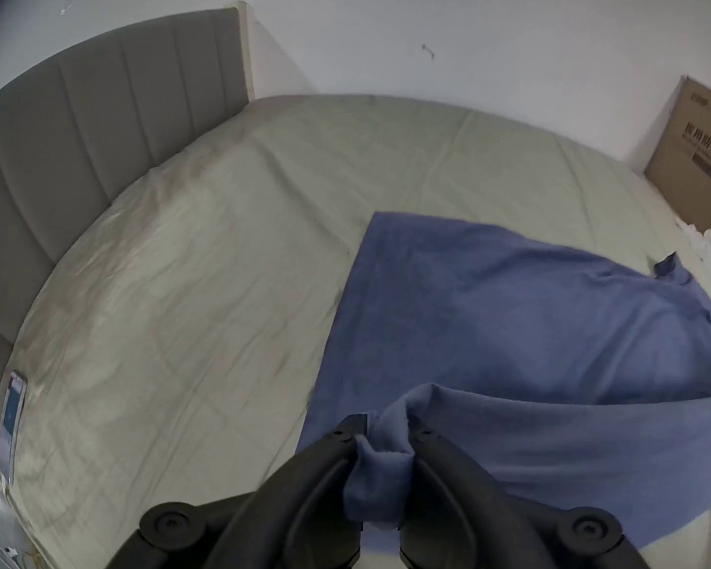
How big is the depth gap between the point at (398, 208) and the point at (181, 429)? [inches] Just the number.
6.2

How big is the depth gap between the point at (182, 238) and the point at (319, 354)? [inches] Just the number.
3.9

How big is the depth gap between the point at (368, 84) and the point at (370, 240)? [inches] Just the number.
18.7

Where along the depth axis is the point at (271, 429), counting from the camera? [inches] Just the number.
6.7

